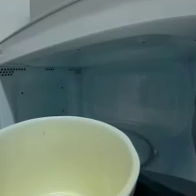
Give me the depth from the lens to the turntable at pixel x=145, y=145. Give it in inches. 10.9 inches
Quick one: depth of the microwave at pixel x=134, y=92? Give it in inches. 13.8 inches
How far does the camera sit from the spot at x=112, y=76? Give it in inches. 14.6 inches
